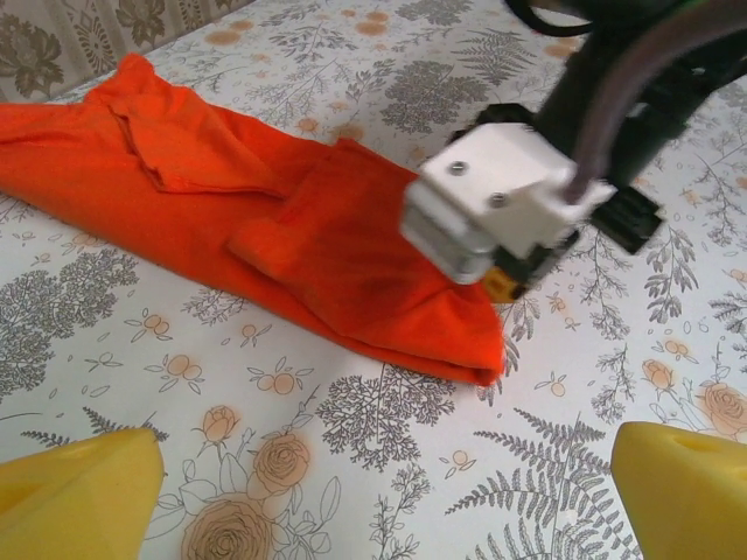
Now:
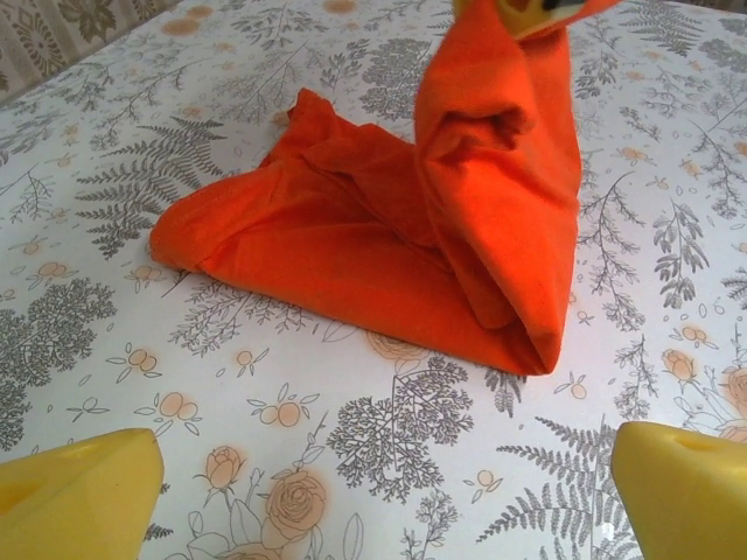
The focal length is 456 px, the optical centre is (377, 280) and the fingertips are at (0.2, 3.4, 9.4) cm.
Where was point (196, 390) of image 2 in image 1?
[202, 354]
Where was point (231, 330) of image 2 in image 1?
[239, 306]
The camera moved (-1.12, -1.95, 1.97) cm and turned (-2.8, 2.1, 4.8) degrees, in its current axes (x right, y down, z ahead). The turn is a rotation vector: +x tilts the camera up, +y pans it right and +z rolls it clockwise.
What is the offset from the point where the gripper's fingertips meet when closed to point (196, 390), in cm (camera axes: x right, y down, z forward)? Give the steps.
In image 1: (202, 354)
Lens distortion: small
Without the rotation = (202, 354) rotated by (2.8, -2.1, -4.8) degrees = (190, 347)
Disparity in y = 347 - 390 = -43 px
Pixels from centre = 347 - 280 = 67 px
Depth = (focal length * move down - pixels from centre * move ahead) / disparity = (456 * (-1.95) - 67 * 1.97) / (-43) = (-889.2 - 131.99) / (-43) = -1021.19 / (-43) = 23.7 cm
Right of the camera = (x - centre x) * depth / focal length = (196 - 377) * 23.7 / 456 = -9.4 cm
Down from the camera = (y - centre y) * depth / focal length = (390 - 280) * 23.7 / 456 = 5.7 cm
From the fingertips = (right, down, depth) - fingertips = (-9.4, 5.7, 23.7) - (0.2, 3.4, 9.4) = (-9.6, 2.3, 14.3) cm
Is that point where the fingertips would close? no
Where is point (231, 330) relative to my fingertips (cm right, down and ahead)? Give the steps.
In image 1: (239, 306)
Lens distortion: small
Without the rotation = (239, 306) rotated by (2.8, -2.1, -4.8) degrees = (223, 296)
Disparity in y = 296 - 330 = -34 px
Pixels from centre = 296 - 280 = 16 px
Depth = (focal length * move down - pixels from centre * move ahead) / disparity = (456 * (-1.95) - 16 * 1.97) / (-34) = (-889.2 - 31.52) / (-34) = -920.72 / (-34) = 27.1 cm
Right of the camera = (x - centre x) * depth / focal length = (231 - 377) * 27.1 / 456 = -8.7 cm
Down from the camera = (y - centre y) * depth / focal length = (330 - 280) * 27.1 / 456 = 3.0 cm
From the fingertips = (right, down, depth) - fingertips = (-8.7, 3.0, 27.1) - (0.2, 3.4, 9.4) = (-8.9, -0.4, 17.7) cm
Is that point where the fingertips would close? no
